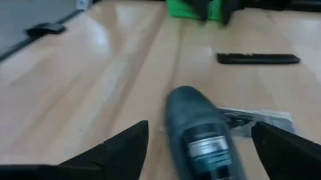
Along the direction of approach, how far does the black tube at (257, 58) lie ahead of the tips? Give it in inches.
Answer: 7.0 inches
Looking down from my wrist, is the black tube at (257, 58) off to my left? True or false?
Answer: False
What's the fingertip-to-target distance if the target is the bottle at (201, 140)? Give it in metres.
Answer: 0.008 metres
